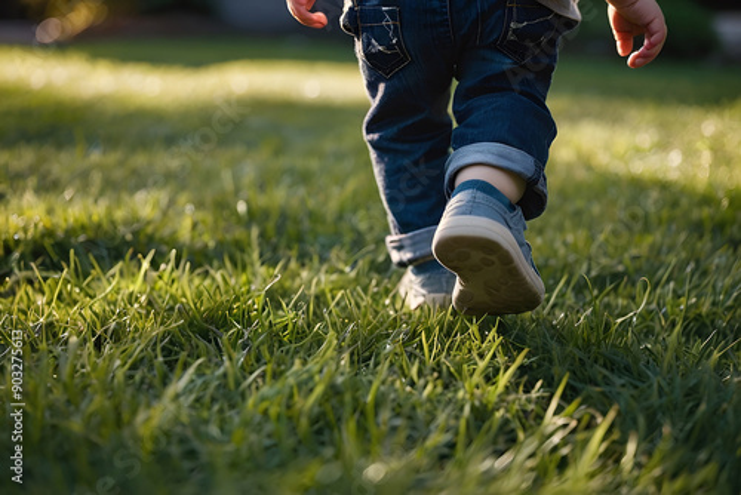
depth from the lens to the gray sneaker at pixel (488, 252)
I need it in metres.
0.838 m
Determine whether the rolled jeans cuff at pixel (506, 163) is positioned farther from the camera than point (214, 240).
No
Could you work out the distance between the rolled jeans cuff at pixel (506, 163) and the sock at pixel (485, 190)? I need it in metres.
0.035 m
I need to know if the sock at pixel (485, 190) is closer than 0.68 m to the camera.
No
